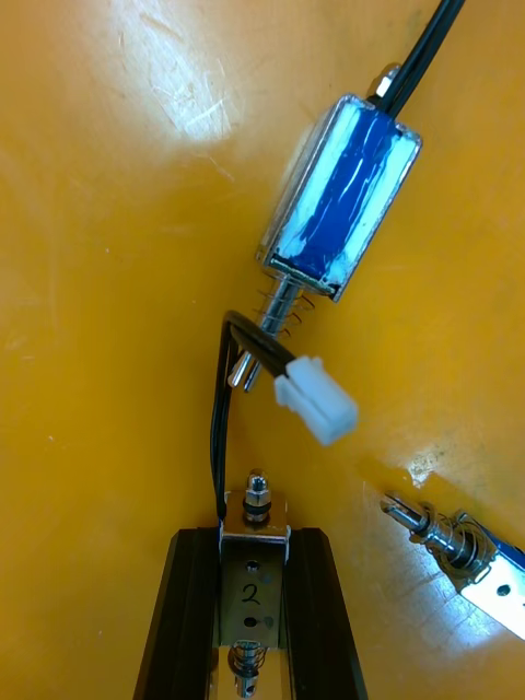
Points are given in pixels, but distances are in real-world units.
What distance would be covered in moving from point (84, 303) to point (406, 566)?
0.100m

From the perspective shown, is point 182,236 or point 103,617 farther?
point 103,617

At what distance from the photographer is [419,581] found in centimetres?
11.0

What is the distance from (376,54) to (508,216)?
0.133 ft

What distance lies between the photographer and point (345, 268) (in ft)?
0.245

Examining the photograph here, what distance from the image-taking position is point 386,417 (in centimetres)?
9.7

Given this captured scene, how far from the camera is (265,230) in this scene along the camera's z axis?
84 mm

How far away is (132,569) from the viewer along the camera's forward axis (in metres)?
0.105

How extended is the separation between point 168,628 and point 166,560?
0.059 feet

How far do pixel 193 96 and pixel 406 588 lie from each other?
125 millimetres

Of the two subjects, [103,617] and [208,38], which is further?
[103,617]

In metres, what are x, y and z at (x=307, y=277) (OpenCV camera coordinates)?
(0.010, -0.011, 0.075)

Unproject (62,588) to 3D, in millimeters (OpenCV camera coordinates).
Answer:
(-47, 62, 106)

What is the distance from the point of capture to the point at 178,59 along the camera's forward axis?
7.5cm

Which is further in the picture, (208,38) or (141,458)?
(141,458)

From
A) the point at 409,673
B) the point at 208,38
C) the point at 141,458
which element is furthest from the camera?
the point at 409,673

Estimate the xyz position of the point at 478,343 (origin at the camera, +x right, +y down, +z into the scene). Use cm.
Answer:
(4.9, 0.1, 9.3)

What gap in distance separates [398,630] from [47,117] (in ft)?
0.479

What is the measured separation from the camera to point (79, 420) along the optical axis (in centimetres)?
9.3

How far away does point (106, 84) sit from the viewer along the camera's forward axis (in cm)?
7.6

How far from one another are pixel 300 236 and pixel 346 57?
3.5 centimetres

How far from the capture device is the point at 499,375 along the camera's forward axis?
0.095 m

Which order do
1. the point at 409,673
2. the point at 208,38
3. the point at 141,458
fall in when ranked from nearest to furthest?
the point at 208,38 < the point at 141,458 < the point at 409,673
